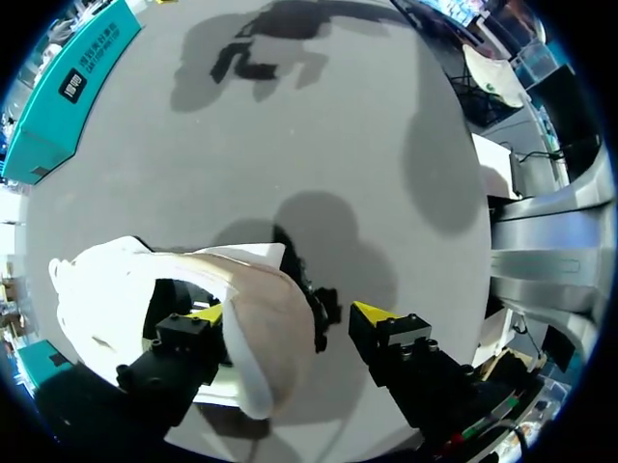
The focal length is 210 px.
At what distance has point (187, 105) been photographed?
16.9cm

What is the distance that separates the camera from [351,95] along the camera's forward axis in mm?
182

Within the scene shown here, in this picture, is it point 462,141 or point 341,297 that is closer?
point 341,297

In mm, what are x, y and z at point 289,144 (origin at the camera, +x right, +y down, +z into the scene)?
(-12, -78, 174)

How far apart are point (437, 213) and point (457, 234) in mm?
38

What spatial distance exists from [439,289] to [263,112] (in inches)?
10.14

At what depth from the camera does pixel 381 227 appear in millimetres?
175

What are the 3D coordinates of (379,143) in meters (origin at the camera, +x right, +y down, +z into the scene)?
(0.076, -0.087, 0.180)

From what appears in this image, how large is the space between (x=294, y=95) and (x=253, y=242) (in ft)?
0.500

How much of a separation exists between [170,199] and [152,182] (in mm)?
33

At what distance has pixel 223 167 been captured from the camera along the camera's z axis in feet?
0.552

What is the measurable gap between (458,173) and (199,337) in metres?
0.279

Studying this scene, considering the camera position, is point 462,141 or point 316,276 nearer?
point 316,276

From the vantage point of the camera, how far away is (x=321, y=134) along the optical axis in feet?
0.578

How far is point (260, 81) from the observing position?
0.176 metres

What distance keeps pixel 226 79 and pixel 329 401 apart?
1.228 ft

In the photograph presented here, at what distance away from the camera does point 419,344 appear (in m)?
0.060

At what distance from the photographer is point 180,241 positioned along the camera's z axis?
6.36 inches

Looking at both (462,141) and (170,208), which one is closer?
(170,208)

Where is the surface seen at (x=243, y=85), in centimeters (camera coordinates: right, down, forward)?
(-6.3, -15.8, 17.5)

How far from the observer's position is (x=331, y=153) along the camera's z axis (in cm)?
17.6
